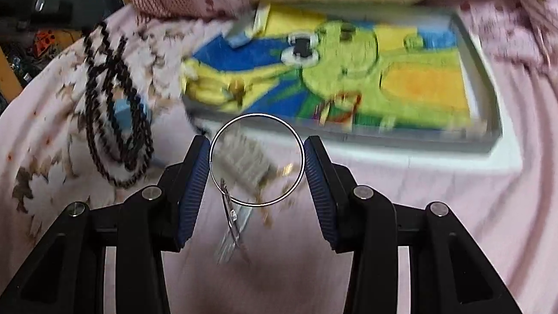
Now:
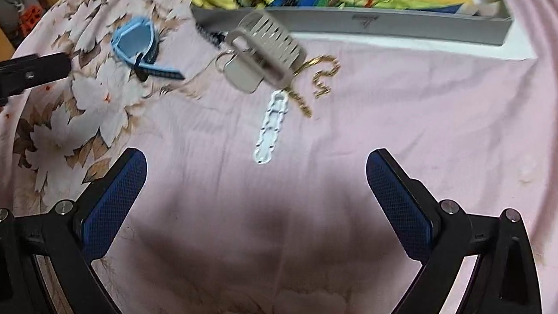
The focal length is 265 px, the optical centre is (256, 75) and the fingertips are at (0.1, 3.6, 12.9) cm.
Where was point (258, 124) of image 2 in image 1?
[222, 229]
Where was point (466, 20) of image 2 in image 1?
[449, 142]
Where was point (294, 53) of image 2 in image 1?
[263, 170]
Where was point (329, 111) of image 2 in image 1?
[289, 225]
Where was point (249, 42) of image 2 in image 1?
[223, 158]
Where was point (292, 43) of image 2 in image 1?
[262, 160]
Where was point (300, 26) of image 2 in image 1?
[280, 133]
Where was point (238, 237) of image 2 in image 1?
out of view
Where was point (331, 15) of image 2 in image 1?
[309, 131]
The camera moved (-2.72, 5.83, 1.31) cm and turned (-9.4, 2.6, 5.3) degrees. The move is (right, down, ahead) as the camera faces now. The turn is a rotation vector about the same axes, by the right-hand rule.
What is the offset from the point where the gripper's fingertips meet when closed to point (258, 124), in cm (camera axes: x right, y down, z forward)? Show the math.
Match in image 1: (222, 229)
Lens distortion: too large to triangulate
Depth ≈ 19.4 cm
Right of the camera = (x − centre x) × depth / focal length = (258 − 256) × 19.4 / 265 = 0.1 cm
Down from the camera = (y − centre y) × depth / focal length = (124 − 75) × 19.4 / 265 = 3.6 cm
From the fingertips = (right, down, depth) − fingertips = (0.1, 3.6, 19.4) − (0.1, 3.6, 12.9) = (0.0, 0.0, 6.5) cm
Would closing now pinch that exact spot? no
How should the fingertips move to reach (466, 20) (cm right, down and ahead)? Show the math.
Match in image 1: (449, 142)
Lens distortion: too large to triangulate
Depth ≈ 17.9 cm
Right of the camera ≈ 18.9 cm
Down from the camera ≈ -4.9 cm
From the fingertips = (right, down, depth) − fingertips = (18.9, -4.9, 17.9) − (0.1, 3.6, 12.9) = (18.8, -8.5, 5.0) cm
Would closing now pinch that exact spot? no
